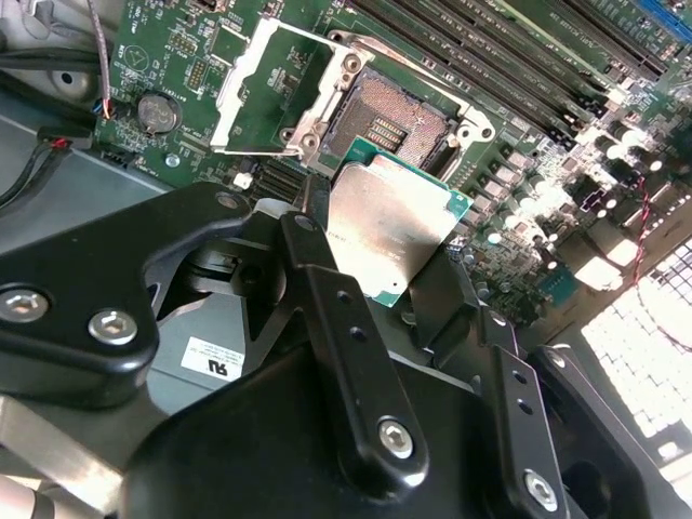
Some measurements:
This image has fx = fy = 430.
Relative to the spot at 444,444, how far back does the spot at 300,147 sit?

16.0 centimeters

Depth to the spot at 453,178, please.

25.0 centimeters

Let me know the depth of the spot at 423,398.

8.2 centimeters

Tell me which of the spot at 522,158 and the spot at 118,233 is more distant from the lens.

the spot at 522,158

What's the camera's distance to the spot at 323,245?

10.5 centimeters

How far apart, point to point, are the spot at 118,233 and the spot at 453,178?

20.6 centimeters

